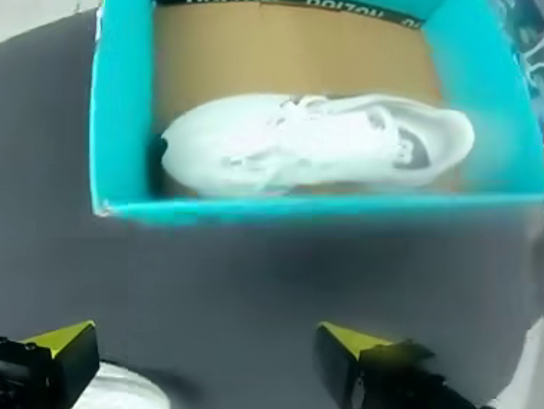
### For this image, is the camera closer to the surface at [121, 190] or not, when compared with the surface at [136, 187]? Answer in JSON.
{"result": true}

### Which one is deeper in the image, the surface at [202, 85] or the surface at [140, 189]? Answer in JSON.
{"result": "surface at [202, 85]"}

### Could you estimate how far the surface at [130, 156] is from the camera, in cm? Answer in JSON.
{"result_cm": 21.3}

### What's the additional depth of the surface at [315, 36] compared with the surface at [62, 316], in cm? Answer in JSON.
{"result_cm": 8.0}

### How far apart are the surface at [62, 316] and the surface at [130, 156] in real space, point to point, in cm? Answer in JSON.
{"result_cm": 21.4}

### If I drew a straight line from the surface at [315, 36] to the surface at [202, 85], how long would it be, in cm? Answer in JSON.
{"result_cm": 16.3}

